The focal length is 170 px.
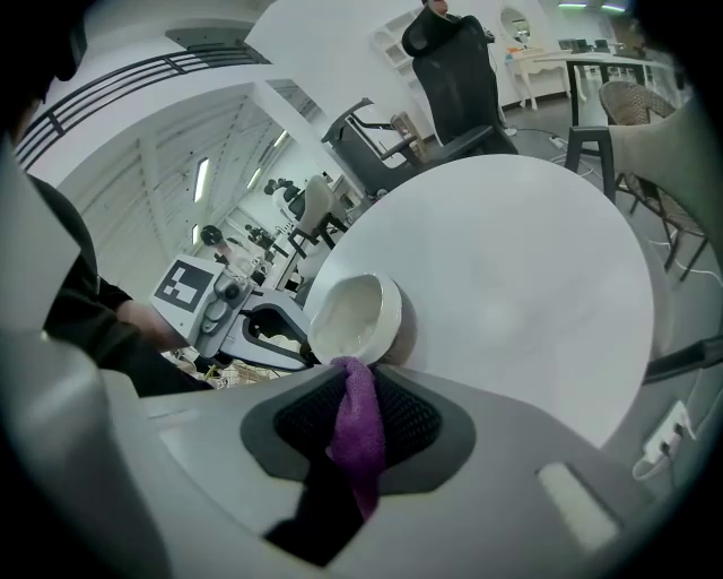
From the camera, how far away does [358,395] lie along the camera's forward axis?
0.313ft

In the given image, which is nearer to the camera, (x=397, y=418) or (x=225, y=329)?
(x=397, y=418)

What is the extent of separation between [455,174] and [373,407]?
362mm

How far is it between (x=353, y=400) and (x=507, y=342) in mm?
130

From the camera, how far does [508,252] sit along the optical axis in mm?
146

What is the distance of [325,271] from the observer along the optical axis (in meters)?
0.39

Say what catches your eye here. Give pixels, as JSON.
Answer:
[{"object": "purple cloth", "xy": [360, 435]}]

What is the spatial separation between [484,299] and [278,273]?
154.0cm

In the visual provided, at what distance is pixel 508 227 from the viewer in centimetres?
15.6

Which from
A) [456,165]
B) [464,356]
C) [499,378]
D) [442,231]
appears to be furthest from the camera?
[456,165]

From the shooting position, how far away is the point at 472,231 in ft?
0.63

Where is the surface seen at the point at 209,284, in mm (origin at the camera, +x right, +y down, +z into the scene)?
(-203, 2, 186)

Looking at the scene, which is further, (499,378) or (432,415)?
(499,378)

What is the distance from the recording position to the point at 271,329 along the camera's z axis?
0.741 feet

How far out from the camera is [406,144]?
2.644 ft

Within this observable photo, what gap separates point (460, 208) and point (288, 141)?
214.89 inches

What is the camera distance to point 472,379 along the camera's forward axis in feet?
0.38

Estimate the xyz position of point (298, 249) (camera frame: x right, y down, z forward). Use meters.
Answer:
(-0.469, -0.252, 1.237)
